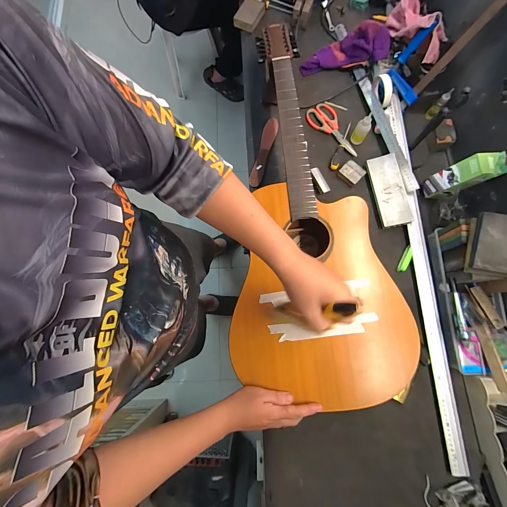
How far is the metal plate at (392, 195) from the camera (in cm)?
69.1
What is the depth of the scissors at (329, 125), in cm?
76.2
